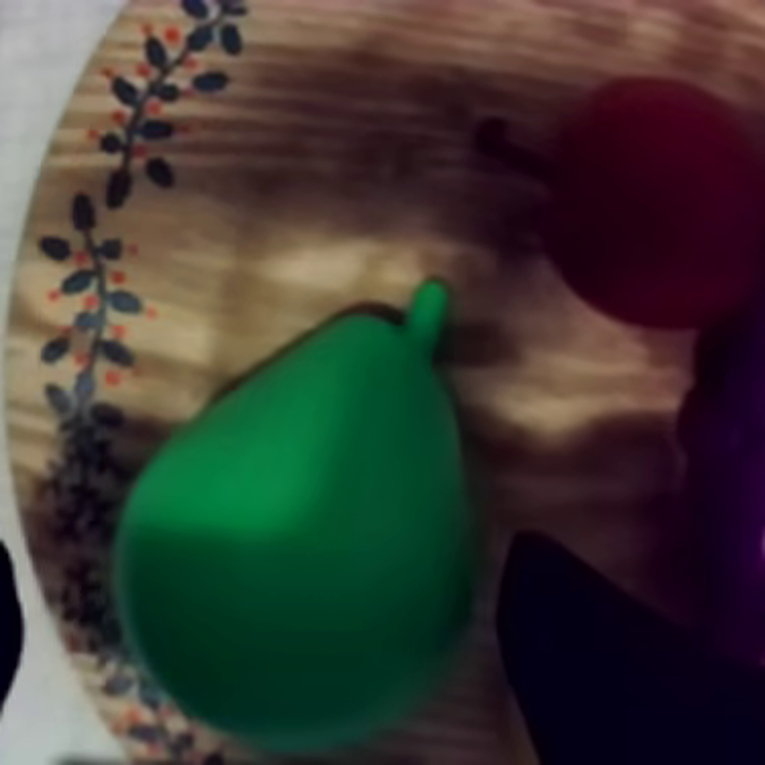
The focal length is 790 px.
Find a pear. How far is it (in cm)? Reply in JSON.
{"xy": [298, 540], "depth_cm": 11.8}
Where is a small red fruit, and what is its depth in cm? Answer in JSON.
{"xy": [660, 202], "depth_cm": 12.0}
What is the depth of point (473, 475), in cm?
16.4
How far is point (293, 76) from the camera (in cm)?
15.9
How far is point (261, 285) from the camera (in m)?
0.165
